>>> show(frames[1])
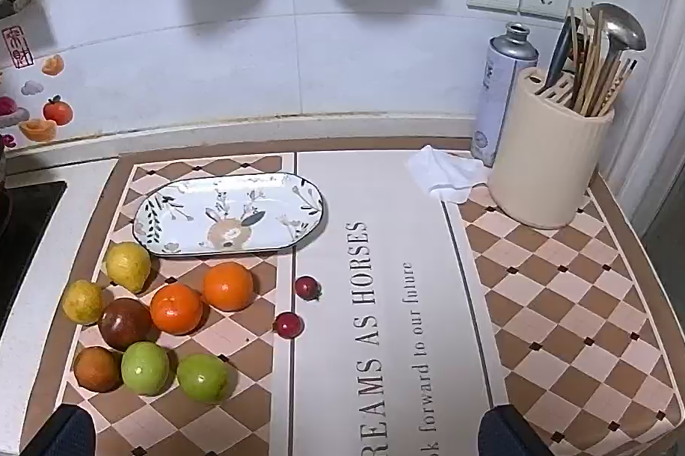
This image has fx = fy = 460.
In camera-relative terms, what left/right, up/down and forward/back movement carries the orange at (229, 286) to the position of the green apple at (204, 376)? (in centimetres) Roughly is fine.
Left 2cm, down 9cm and back 8cm.

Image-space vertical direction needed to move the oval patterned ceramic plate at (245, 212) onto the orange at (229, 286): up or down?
Down.

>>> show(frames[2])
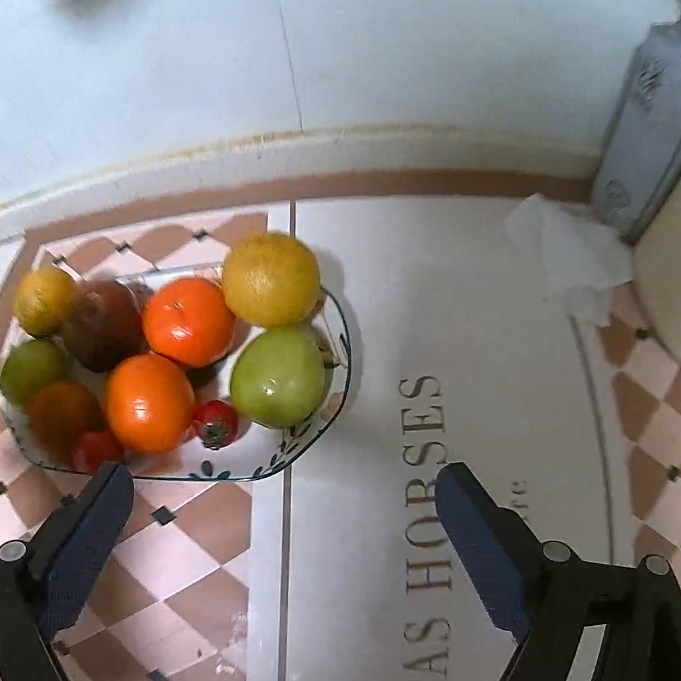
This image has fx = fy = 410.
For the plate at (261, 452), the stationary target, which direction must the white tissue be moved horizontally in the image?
Left.

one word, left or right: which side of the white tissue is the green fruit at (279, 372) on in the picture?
Left.

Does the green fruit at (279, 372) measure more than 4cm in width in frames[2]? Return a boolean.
True

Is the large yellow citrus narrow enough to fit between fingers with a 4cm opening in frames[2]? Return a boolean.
False

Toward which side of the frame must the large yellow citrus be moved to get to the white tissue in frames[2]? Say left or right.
Right.

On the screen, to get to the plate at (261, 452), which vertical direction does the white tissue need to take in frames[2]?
Down.

